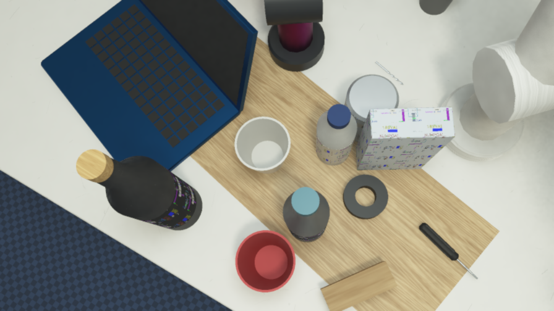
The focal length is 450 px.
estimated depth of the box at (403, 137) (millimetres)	540
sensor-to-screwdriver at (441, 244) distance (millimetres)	663
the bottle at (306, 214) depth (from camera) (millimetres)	473
